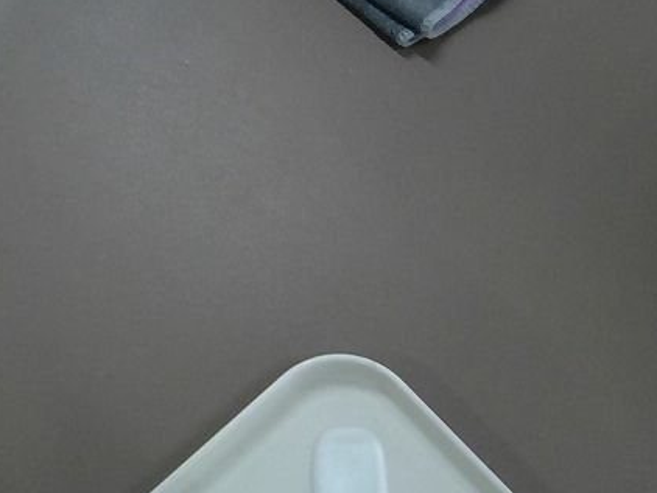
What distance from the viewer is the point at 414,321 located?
31.7cm

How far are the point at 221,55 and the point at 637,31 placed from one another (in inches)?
8.65

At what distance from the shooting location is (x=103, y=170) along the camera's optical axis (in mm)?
342

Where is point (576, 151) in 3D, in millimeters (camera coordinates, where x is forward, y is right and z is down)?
(356, 120, -46)

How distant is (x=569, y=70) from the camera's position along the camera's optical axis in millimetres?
376

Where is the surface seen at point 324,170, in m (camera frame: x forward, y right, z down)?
(0.347, -0.002, -0.037)

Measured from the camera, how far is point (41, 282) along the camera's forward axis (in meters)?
0.32

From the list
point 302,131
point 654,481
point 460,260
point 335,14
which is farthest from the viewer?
point 335,14

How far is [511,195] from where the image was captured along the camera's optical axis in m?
0.34

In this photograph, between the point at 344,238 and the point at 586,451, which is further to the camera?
the point at 344,238

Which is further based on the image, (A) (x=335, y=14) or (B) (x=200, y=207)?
(A) (x=335, y=14)

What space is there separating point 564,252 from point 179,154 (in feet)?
0.61

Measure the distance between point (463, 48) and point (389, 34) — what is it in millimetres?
39

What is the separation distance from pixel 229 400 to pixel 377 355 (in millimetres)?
66

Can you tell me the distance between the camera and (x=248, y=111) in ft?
1.18

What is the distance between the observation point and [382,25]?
377 millimetres

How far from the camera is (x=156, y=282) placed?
0.32 meters

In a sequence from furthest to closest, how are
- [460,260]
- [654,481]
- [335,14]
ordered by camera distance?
[335,14]
[460,260]
[654,481]

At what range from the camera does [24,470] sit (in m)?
0.28

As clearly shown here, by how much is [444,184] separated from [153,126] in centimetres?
14.5

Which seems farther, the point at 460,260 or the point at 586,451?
the point at 460,260

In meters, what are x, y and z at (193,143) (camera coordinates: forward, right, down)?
(0.350, -0.066, -0.050)

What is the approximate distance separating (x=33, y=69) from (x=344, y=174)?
0.562 feet
